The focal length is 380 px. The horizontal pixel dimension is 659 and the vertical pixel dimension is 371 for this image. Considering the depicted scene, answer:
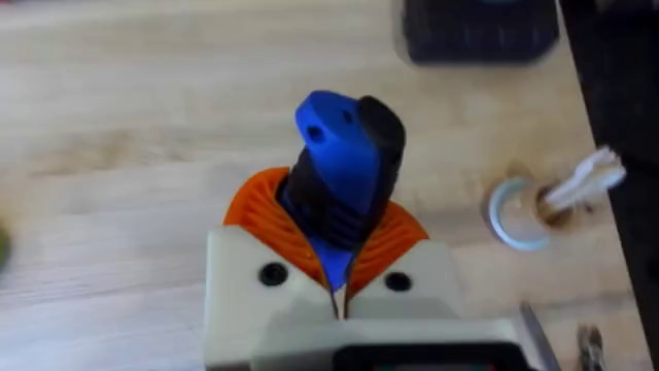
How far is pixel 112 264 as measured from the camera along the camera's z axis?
1.359 ft

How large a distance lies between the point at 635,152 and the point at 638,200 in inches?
7.17

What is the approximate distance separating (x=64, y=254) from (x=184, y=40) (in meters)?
0.282

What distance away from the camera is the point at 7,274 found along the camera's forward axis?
40.3cm

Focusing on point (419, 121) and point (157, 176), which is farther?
point (419, 121)

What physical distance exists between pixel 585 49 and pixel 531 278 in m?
1.368

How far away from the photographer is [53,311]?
400 millimetres

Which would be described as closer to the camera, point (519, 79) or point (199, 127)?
point (199, 127)

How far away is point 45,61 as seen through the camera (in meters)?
0.446

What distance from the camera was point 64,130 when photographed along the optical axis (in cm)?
43.5

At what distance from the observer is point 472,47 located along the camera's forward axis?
0.431m

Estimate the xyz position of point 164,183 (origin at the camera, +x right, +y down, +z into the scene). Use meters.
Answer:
(-0.196, 0.005, 0.434)

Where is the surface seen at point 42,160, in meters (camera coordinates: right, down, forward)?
(-0.331, -0.022, 0.428)

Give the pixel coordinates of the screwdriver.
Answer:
(343, 175)

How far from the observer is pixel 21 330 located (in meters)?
0.394

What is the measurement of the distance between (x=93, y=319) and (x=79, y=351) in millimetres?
33

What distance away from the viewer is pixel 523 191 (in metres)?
0.457

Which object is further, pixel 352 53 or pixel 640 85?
pixel 640 85
